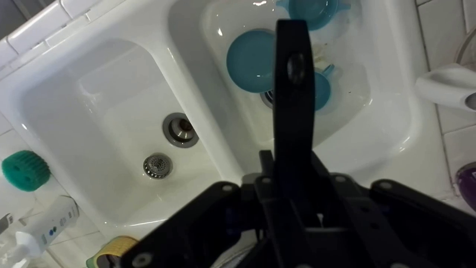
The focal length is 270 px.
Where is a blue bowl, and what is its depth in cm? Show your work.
Position in the image: (250, 55)
Endpoints: (248, 91), (251, 30)
Apparent size = sqrt((251 - 248)**2 + (91 - 30)**2) = 61 px
True size ~ 14.0 cm
Distance from the camera = focal length * true size / apparent size = 270 * 14.0 / 61 = 62.0 cm
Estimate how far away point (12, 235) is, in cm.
83.2
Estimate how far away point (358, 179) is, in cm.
55.0
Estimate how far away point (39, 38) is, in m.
0.52
